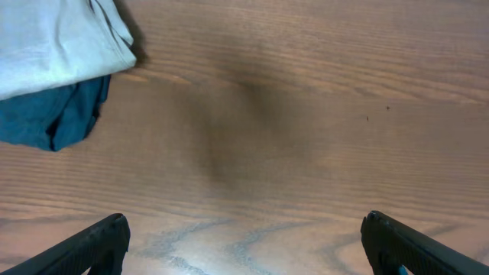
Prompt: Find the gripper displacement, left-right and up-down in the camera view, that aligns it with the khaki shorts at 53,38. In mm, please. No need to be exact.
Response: 226 left, 50 up

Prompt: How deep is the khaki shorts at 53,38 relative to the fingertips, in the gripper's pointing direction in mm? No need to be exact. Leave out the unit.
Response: 239

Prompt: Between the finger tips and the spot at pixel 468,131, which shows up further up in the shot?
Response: the spot at pixel 468,131

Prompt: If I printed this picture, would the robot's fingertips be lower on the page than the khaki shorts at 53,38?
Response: yes

